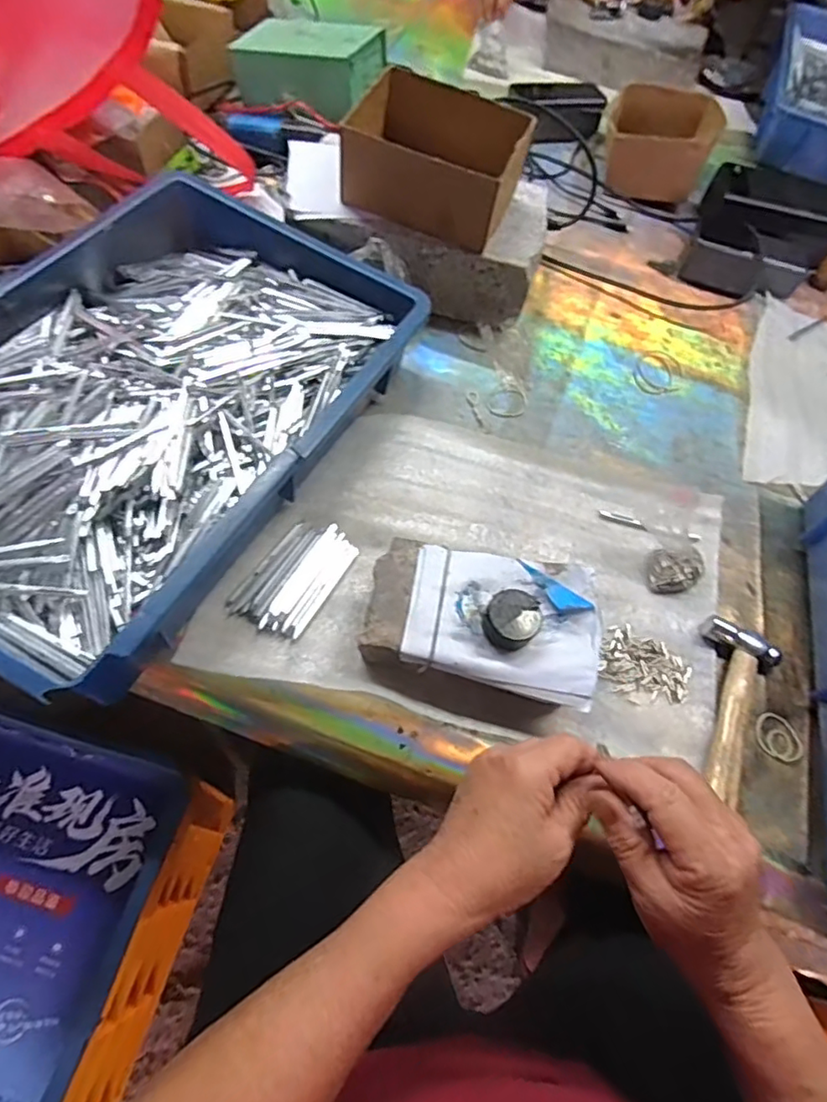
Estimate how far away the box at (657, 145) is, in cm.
77.6
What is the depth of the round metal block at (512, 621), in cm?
42.1
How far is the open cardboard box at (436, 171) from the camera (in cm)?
56.1
